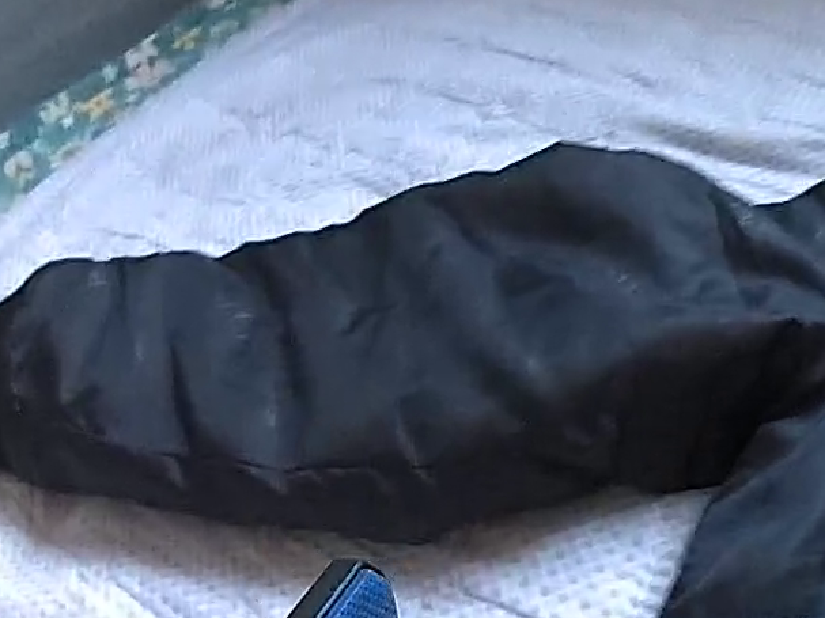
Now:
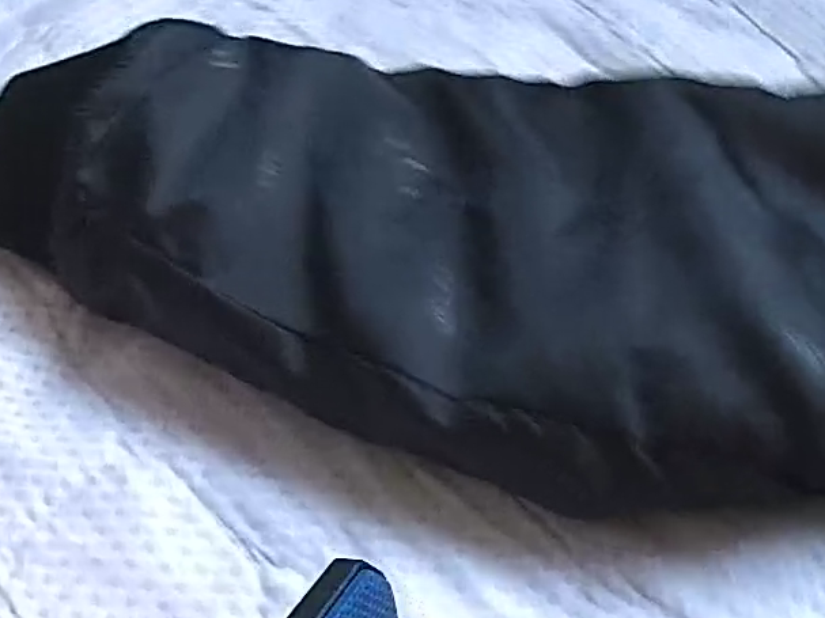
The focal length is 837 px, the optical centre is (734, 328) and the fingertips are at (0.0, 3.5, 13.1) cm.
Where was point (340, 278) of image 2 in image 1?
[195, 407]
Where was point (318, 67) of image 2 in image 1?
[164, 265]
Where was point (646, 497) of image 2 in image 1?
[449, 514]
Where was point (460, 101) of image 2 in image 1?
[270, 259]
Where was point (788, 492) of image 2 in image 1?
[577, 486]
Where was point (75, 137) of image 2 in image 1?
[2, 364]
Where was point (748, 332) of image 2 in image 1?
[484, 360]
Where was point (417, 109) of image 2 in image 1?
[240, 275]
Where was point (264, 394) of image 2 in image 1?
[169, 513]
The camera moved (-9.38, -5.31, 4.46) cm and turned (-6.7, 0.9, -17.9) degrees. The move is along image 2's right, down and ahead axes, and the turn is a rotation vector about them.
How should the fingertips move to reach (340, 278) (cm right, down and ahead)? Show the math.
In image 1: (195, 407)
Lens distortion: too large to triangulate
Depth by eye: about 23.3 cm
Right of the camera: about -11.9 cm
Down from the camera: about -1.5 cm
From the fingertips = (right, down, depth) - fingertips = (-11.9, -1.5, 23.3) - (0.0, 3.5, 13.1) = (-11.9, -5.0, 10.2) cm
Between the fingers? no
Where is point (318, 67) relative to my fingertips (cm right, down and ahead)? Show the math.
In image 1: (164, 265)
Lens distortion: too large to triangulate
Depth by eye: about 26.8 cm
Right of the camera: about -15.2 cm
Down from the camera: about -9.6 cm
From the fingertips = (right, down, depth) - fingertips = (-15.2, -9.6, 26.8) - (0.0, 3.5, 13.1) = (-15.2, -13.1, 13.7) cm
Between the fingers? no
